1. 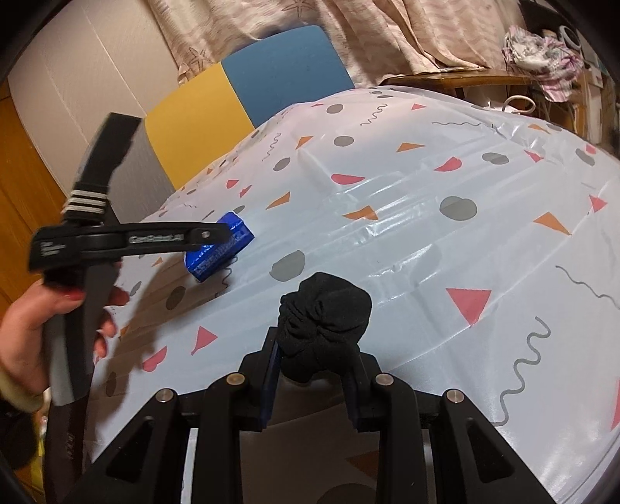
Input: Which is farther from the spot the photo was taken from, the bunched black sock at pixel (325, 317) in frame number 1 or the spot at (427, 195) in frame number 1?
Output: spot at (427, 195) in frame number 1
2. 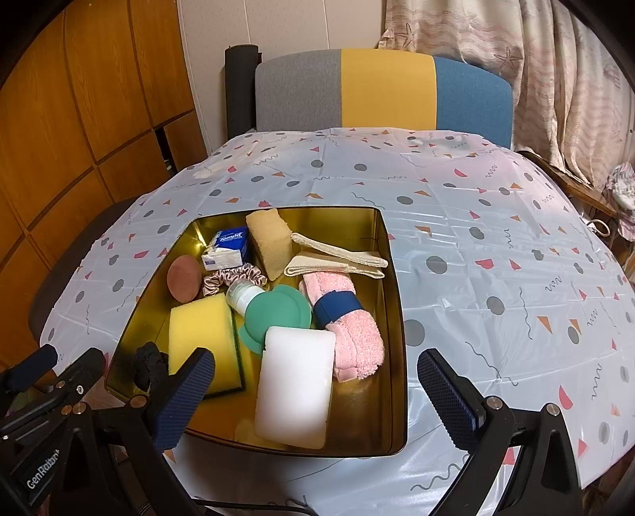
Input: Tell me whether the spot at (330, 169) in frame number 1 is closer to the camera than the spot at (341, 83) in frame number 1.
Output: Yes
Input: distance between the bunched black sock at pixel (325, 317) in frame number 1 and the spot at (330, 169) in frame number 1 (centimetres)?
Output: 21.9
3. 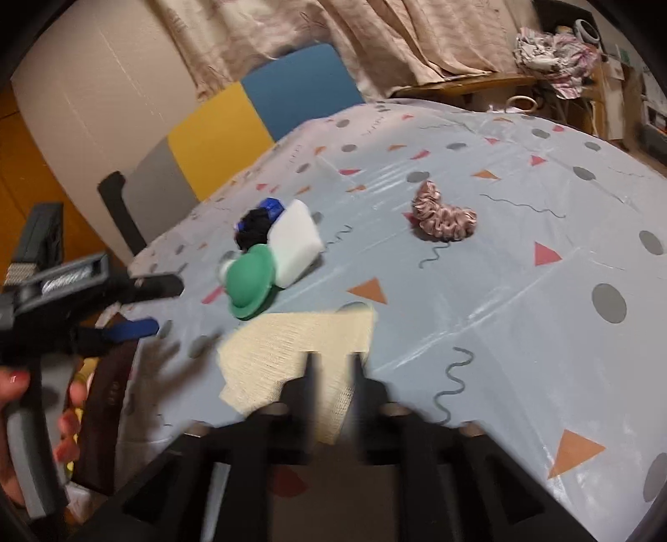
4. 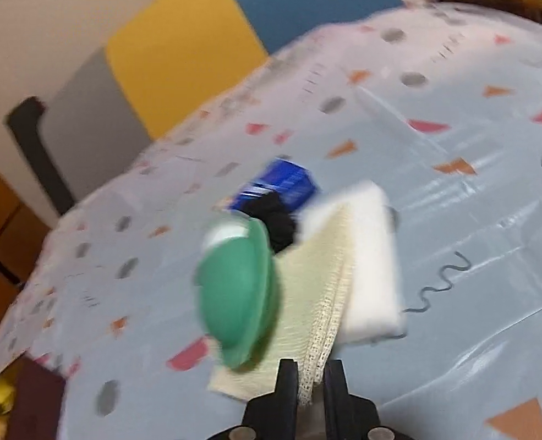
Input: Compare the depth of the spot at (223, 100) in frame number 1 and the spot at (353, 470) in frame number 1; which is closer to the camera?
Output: spot at (353, 470) in frame number 1
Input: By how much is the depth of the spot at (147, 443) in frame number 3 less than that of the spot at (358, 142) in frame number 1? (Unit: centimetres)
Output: 10.7
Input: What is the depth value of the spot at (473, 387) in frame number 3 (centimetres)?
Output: 11.2
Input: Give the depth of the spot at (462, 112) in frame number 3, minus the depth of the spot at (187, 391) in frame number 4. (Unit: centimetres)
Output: 16.2
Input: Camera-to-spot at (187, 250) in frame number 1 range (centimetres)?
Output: 14.7
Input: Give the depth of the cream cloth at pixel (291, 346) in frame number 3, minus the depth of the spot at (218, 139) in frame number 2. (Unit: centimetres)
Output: -107.9
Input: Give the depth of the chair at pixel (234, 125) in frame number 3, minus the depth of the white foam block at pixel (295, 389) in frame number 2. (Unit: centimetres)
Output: 59.5
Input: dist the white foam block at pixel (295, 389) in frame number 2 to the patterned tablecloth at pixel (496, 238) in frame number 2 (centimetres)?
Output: 40.3
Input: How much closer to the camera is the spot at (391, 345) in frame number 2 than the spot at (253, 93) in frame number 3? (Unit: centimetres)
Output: 50.3
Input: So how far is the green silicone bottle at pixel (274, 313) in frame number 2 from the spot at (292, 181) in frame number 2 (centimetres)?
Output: 35.7
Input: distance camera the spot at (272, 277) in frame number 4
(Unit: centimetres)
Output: 15.3
